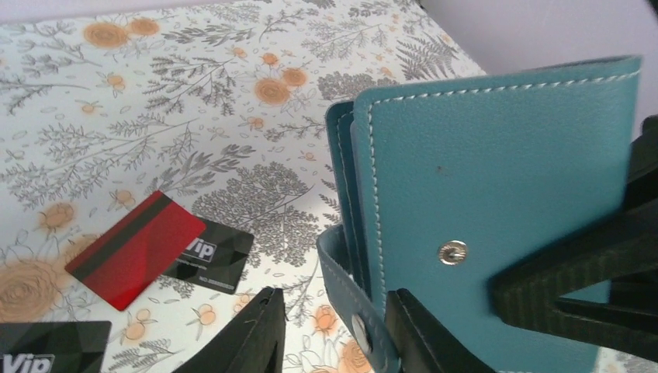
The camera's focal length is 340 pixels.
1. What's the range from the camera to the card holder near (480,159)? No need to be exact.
3 in
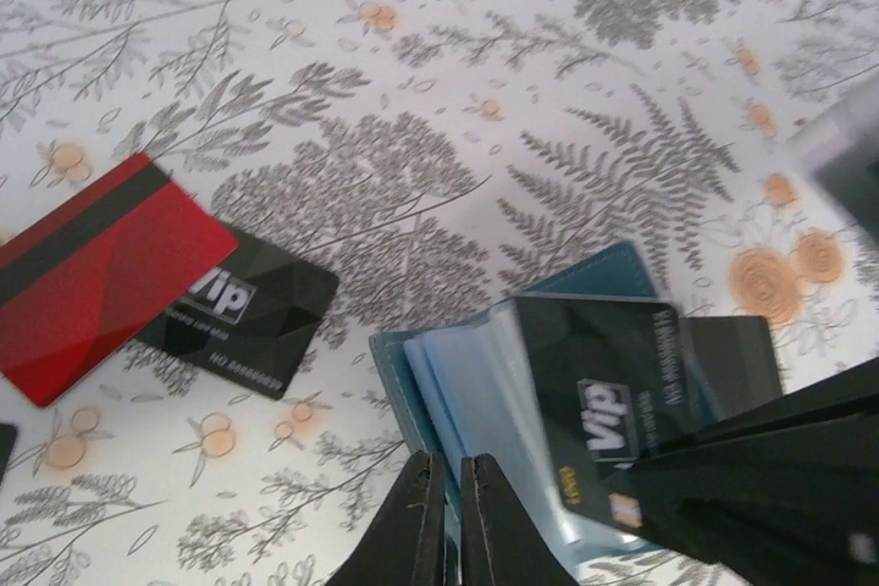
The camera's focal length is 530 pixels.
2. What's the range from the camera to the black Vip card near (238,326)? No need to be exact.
8 in
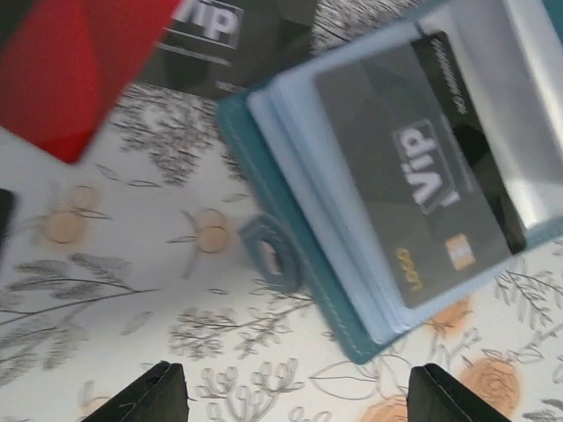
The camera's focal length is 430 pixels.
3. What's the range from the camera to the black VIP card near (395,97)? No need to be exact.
6 in
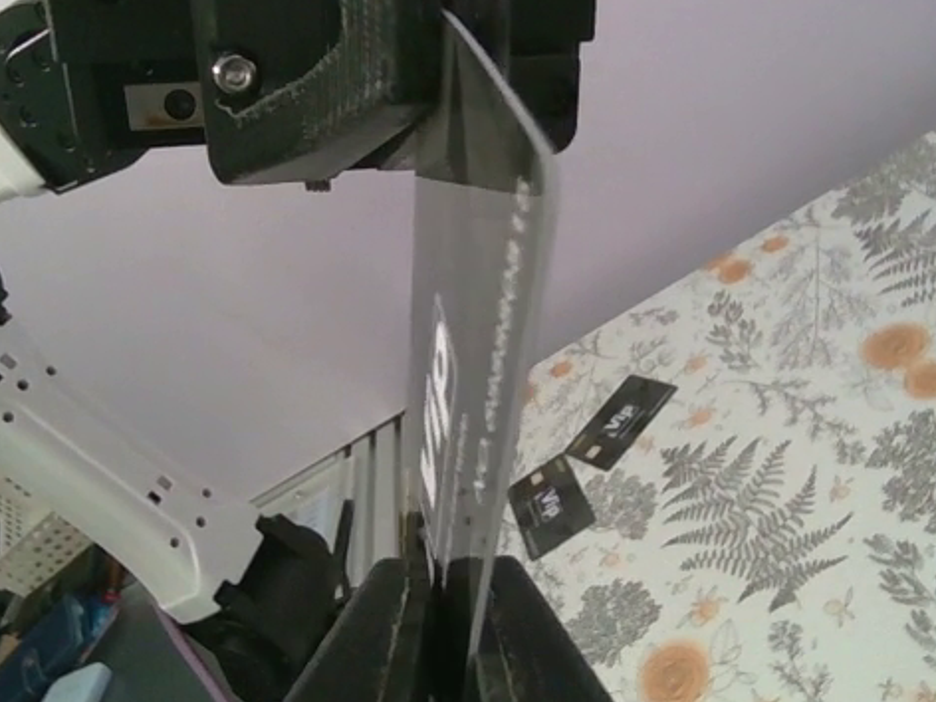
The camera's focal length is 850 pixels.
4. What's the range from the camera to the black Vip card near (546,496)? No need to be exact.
24 in
